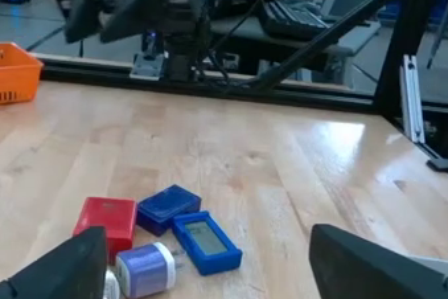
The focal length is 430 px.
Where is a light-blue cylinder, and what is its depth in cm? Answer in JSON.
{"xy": [146, 267], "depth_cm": 30.0}
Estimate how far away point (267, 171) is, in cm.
51.4
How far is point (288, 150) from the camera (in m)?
0.58
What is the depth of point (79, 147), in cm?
52.4
